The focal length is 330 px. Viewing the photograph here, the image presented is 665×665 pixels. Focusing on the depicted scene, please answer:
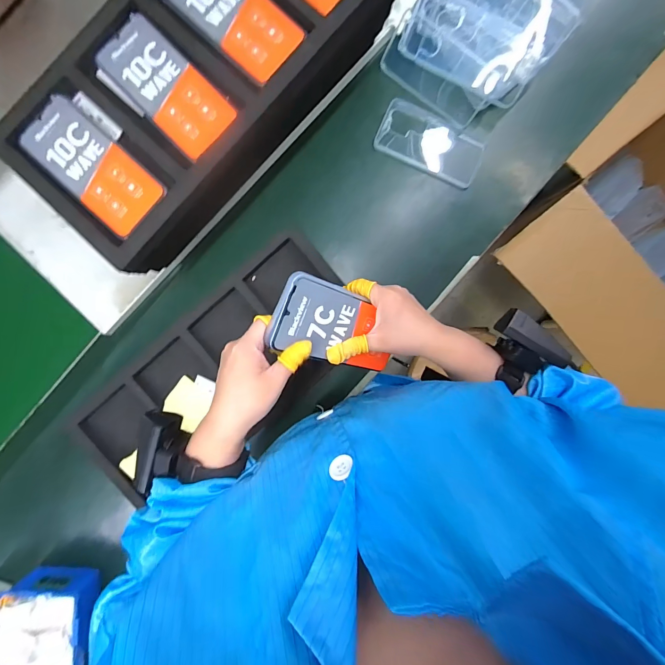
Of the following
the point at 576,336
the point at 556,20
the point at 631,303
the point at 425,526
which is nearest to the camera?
the point at 425,526

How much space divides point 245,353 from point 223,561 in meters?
0.153

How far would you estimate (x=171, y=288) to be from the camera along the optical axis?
21.58 inches

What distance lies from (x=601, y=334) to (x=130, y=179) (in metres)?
1.091

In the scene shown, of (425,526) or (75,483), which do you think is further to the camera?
(75,483)

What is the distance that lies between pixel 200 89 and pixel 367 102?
28.2cm

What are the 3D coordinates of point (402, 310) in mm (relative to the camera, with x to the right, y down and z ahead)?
(72, -23, 343)

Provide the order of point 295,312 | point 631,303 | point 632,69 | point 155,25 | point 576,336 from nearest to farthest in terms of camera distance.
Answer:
1. point 295,312
2. point 155,25
3. point 632,69
4. point 631,303
5. point 576,336

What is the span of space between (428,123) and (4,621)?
0.985 m

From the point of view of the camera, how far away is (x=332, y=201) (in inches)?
21.96

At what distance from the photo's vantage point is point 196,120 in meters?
0.382

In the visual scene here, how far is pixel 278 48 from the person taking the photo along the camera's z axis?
376 mm

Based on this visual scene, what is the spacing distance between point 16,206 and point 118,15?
0.342 m

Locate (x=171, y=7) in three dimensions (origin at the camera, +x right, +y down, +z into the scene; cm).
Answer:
(-18.3, -37.1, 37.8)

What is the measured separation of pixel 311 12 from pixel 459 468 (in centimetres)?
48.7

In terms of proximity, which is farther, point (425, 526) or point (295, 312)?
point (295, 312)

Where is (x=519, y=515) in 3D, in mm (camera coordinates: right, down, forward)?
(105, 103, 186)

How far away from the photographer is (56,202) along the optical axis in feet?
1.244

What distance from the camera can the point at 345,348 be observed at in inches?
13.63

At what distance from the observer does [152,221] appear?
0.379 metres

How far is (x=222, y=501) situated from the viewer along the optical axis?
0.839 ft

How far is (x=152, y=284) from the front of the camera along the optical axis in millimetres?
539

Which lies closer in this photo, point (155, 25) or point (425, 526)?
point (425, 526)
